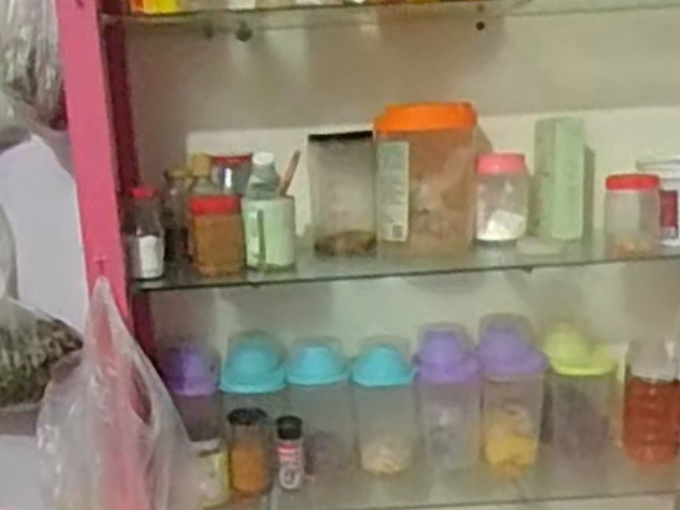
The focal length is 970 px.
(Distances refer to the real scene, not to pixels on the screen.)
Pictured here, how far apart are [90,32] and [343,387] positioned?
61.3 centimetres

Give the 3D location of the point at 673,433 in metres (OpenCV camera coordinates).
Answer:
(0.499, 0.268, 1.456)

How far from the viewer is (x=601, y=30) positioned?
157.6cm

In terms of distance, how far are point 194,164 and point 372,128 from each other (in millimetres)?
270

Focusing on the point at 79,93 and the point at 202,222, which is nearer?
the point at 79,93

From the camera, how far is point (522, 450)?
1.490 meters

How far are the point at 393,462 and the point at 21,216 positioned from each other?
72.8 centimetres

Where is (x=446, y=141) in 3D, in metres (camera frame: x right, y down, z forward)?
(0.150, -0.158, 1.429)

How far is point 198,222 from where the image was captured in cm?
141.6

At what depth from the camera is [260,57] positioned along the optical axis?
151.8 centimetres

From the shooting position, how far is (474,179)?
1461 mm

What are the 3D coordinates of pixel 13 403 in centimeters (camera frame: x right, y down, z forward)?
(-49.6, 22.5, 144.7)

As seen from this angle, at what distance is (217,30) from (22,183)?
1.329 feet

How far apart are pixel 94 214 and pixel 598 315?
0.812 meters

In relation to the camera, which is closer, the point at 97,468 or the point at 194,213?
the point at 97,468

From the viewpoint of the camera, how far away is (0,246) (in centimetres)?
152.7

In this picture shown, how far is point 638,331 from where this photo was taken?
157.9 centimetres

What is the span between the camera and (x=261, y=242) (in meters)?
1.361

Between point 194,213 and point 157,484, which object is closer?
point 157,484

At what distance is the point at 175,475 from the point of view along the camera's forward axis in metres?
1.289

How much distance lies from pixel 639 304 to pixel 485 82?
0.427 meters
